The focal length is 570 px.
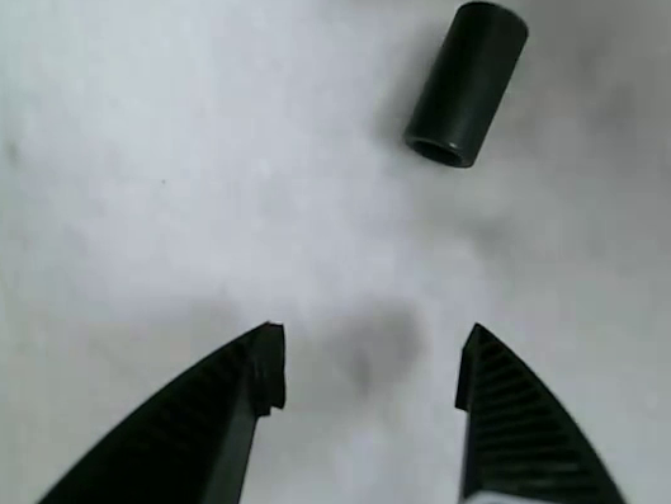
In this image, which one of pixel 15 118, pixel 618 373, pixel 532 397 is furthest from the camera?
pixel 15 118

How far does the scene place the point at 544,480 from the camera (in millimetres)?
84

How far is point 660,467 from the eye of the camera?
0.134 metres

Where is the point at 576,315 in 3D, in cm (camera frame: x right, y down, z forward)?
(5.8, 1.5, 14.0)

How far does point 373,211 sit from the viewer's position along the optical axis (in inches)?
5.87

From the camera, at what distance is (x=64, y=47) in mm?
166

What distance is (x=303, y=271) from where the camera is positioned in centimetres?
14.9

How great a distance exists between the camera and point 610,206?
0.143 metres

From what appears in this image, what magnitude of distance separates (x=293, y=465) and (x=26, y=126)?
0.400 ft

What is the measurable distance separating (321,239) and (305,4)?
2.58 inches

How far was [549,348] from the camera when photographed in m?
0.140

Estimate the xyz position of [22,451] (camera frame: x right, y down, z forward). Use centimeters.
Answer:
(-8.5, 5.4, 15.2)

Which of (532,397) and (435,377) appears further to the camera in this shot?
(435,377)

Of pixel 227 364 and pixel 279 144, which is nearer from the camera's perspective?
pixel 227 364

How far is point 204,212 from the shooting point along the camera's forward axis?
15.4cm

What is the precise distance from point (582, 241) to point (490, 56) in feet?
0.163

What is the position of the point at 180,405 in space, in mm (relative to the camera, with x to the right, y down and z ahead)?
(-28, 28, 101)

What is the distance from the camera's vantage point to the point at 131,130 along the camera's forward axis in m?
0.160

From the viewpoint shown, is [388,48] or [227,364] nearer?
[227,364]

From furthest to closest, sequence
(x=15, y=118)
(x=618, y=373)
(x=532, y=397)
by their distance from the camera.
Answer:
1. (x=15, y=118)
2. (x=618, y=373)
3. (x=532, y=397)

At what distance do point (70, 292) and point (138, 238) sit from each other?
2.4 cm

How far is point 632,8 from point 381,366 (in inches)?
4.33
